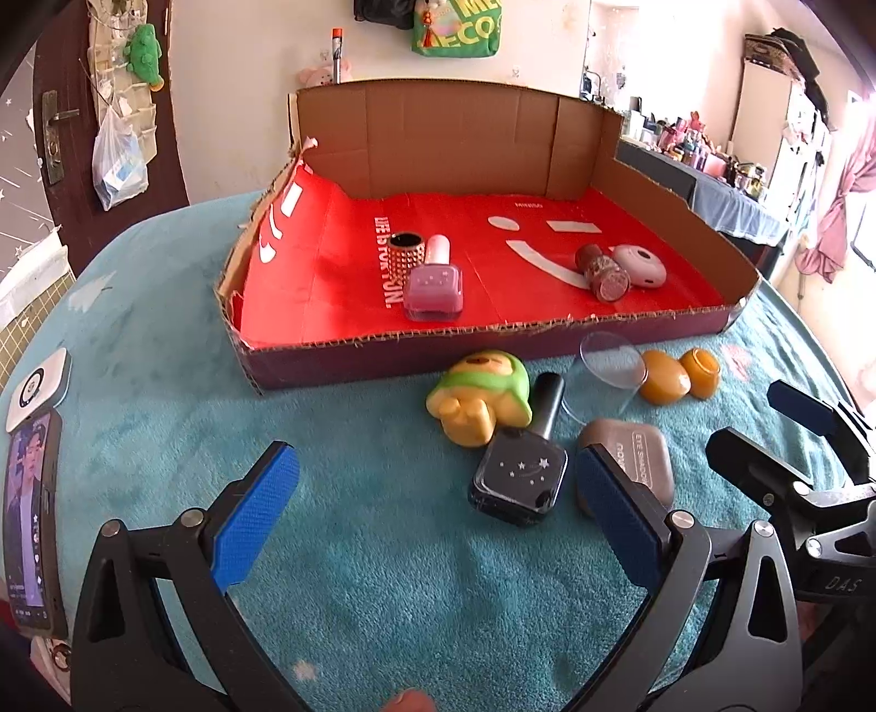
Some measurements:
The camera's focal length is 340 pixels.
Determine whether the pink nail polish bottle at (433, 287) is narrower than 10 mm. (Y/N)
N
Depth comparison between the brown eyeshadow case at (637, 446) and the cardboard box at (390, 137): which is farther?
cardboard box
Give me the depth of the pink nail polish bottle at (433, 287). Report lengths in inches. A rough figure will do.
8
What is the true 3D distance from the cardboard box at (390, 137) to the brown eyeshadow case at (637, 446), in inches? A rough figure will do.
14
